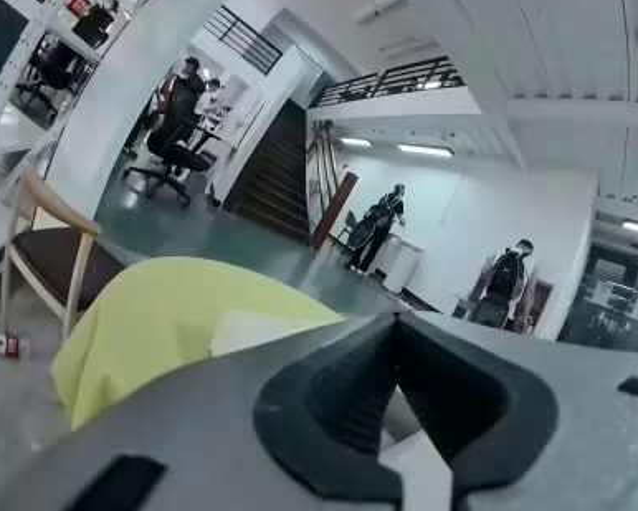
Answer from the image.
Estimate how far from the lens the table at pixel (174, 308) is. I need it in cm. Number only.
45.4
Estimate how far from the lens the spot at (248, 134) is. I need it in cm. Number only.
313.1
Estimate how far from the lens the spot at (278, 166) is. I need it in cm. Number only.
427.6
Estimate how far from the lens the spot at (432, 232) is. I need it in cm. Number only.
360.4
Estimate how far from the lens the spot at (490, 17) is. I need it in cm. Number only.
104.5
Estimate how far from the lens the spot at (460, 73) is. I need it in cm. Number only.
161.9
